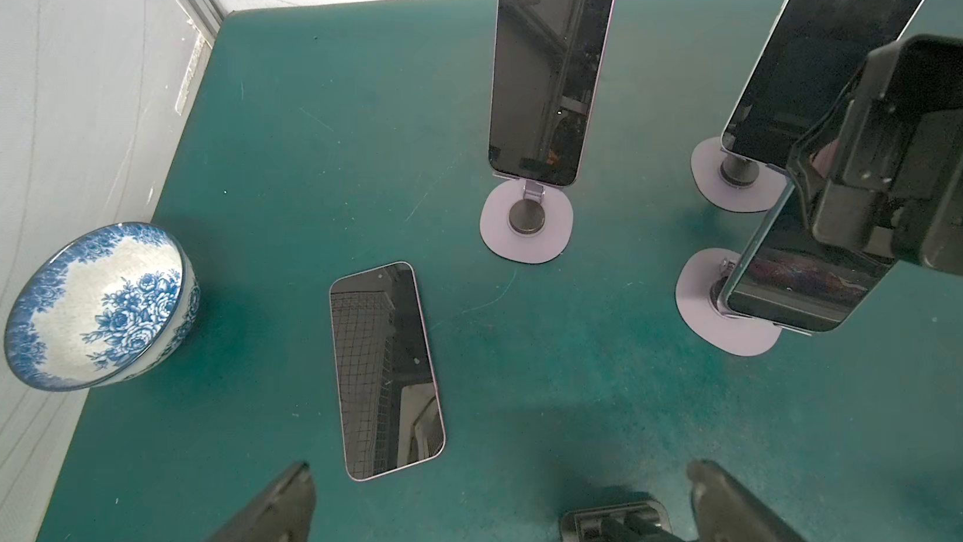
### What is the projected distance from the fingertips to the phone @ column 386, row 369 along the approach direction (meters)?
The gripper's remaining advance to be level with the phone @ column 386, row 369 is 0.169m.

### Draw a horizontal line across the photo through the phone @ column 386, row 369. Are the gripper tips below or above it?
The gripper tips appear below the phone @ column 386, row 369 in the photo.

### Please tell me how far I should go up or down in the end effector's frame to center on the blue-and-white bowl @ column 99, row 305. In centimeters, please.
The up/down offset of the blue-and-white bowl @ column 99, row 305 from the tool axis, in the tool frame, is 8.2cm down.

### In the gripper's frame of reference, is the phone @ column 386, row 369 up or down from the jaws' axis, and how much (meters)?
The gripper's vertical error to the phone @ column 386, row 369, expressed in its own frame, is 0.112m down.

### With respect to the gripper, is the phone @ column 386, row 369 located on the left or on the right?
Aligning the TCP with the phone @ column 386, row 369 requires a shift to the left.

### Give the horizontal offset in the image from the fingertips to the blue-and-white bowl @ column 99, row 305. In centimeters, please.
The off-center distance of the blue-and-white bowl @ column 99, row 305 from the gripper centerline is 32.2cm to the left.

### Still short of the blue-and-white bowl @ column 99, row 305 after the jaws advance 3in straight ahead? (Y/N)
Y

